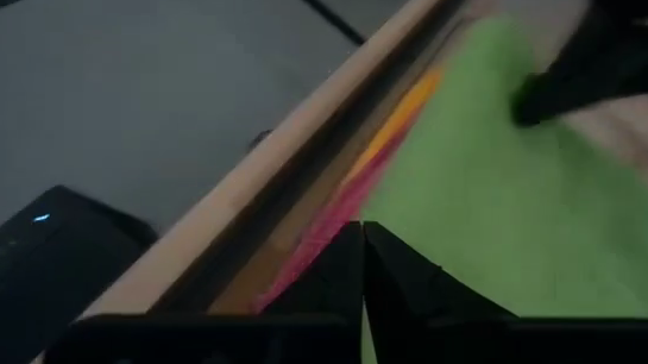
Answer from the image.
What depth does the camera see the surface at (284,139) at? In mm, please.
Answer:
238
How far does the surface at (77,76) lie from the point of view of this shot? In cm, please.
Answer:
107.9
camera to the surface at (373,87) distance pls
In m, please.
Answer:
0.288
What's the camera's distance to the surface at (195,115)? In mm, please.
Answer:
1150
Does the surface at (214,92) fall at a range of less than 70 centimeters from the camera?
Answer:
no
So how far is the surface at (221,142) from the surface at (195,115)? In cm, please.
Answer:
11.3
